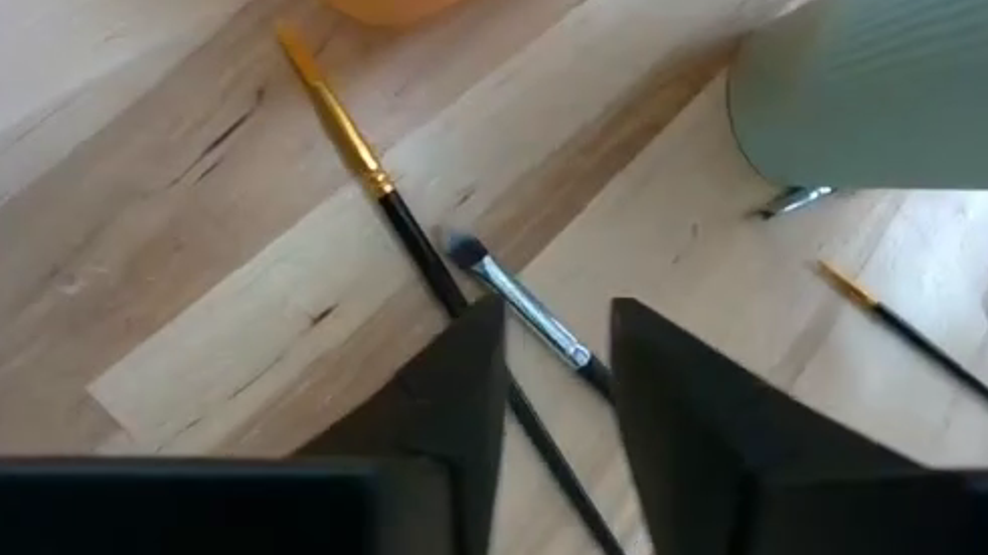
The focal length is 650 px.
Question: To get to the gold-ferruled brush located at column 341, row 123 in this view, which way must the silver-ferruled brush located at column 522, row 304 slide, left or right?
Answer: left

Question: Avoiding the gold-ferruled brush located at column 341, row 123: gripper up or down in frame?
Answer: down

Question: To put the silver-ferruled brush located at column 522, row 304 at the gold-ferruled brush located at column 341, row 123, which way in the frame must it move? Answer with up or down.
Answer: up

